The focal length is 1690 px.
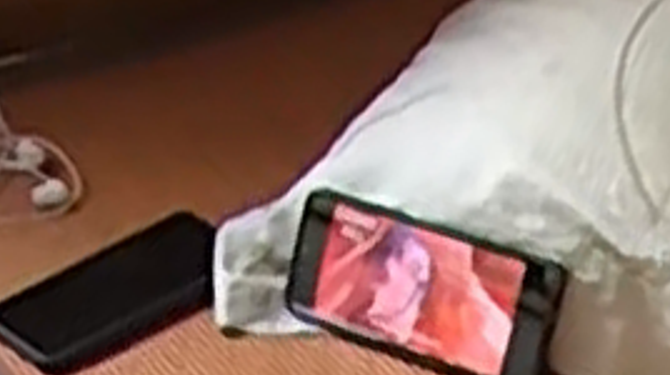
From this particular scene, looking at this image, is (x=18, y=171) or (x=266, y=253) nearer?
(x=266, y=253)

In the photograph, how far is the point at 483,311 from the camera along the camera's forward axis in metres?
0.932

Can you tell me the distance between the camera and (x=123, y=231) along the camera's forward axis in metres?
1.075

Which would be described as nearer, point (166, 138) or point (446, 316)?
point (446, 316)

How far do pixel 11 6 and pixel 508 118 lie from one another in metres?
0.388

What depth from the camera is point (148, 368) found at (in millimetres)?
959

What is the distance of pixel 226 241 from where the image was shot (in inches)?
40.08

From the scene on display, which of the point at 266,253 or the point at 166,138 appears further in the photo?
the point at 166,138

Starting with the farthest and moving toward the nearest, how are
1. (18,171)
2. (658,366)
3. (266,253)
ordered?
1. (18,171)
2. (266,253)
3. (658,366)

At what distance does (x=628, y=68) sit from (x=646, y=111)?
0.039m

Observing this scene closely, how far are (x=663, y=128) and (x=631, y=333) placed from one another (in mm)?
120

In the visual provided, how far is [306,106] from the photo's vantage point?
1.166 metres

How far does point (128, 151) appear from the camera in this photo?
1.123m

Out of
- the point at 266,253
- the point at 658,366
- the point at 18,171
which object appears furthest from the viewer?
the point at 18,171

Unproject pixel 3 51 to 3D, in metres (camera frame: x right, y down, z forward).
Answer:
(-0.226, -0.093, 1.177)

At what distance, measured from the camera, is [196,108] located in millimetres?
1150

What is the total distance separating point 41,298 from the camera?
3.349ft

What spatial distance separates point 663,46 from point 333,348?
0.861 feet

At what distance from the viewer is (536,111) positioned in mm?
960

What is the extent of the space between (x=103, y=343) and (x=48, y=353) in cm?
3.1

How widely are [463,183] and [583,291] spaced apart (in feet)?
0.302

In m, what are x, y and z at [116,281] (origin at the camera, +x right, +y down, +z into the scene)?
(-0.132, 0.057, 1.026)

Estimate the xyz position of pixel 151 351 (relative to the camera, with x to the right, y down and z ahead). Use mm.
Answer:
(-105, 94, 968)
